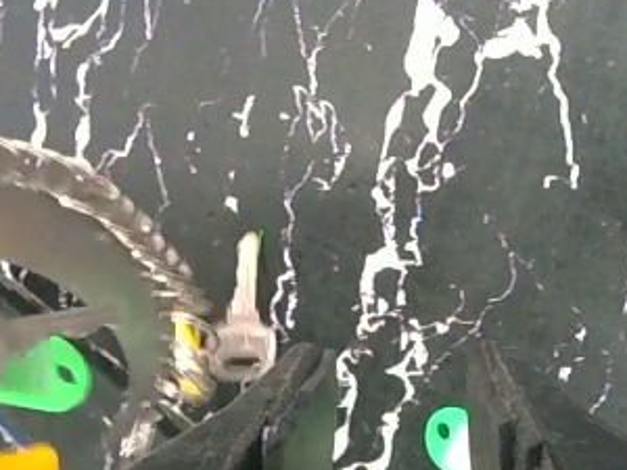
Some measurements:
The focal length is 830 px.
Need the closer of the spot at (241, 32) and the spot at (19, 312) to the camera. spot at (241, 32)
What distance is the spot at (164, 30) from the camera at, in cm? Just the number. 34.0
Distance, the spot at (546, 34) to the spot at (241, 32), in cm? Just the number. 12.4
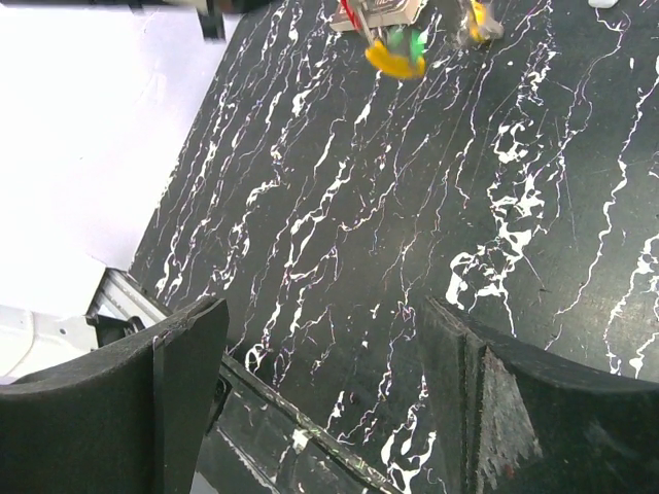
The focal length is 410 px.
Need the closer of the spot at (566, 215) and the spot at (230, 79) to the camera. spot at (566, 215)
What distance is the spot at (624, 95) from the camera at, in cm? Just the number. 33.1
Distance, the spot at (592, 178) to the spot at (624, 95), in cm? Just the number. 7.6
